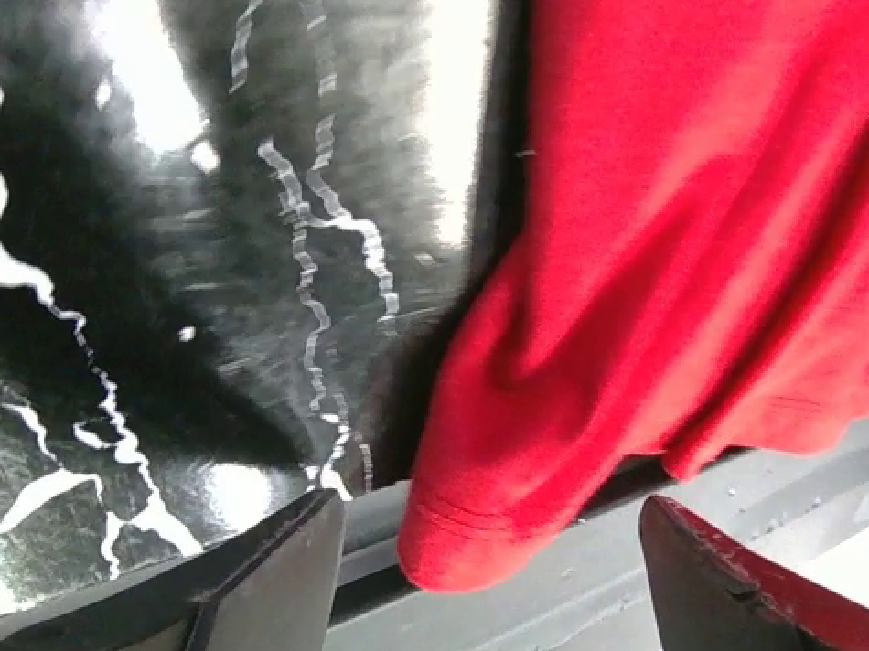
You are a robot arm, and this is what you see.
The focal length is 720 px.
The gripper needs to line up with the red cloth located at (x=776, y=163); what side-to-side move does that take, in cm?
6 centimeters to the right, roughly.
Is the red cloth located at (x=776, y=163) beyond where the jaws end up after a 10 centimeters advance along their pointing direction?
No
